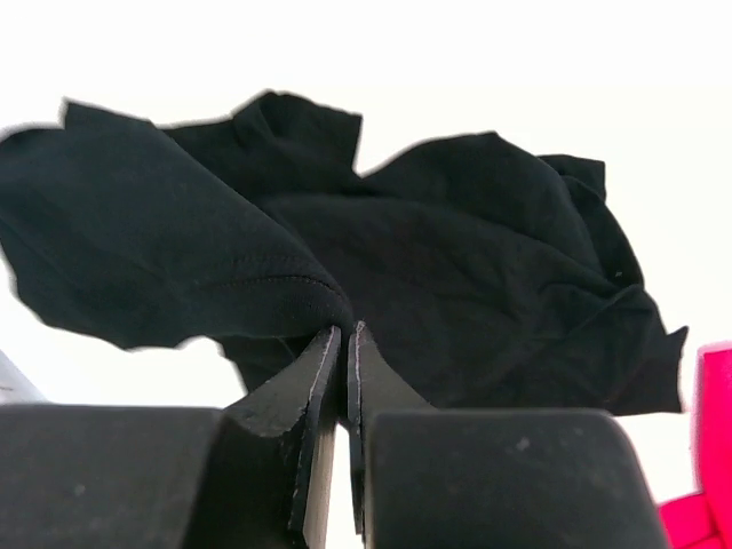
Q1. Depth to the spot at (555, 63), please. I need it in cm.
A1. 31.2 cm

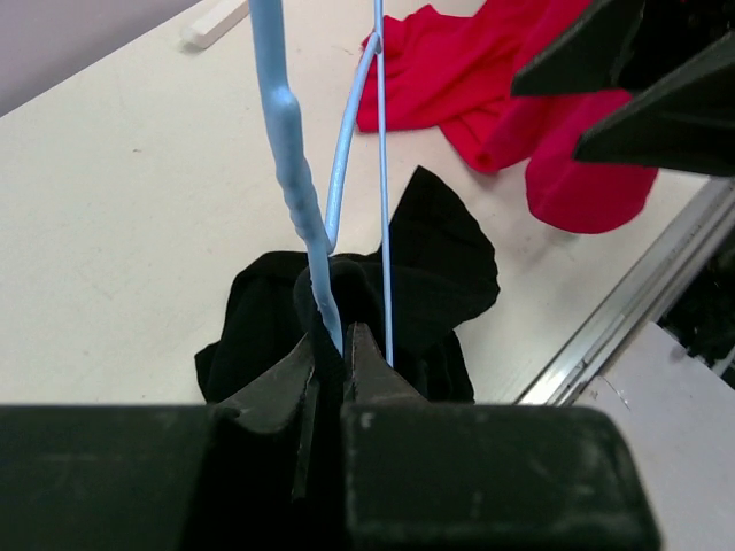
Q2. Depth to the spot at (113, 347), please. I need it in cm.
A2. 47.4 cm

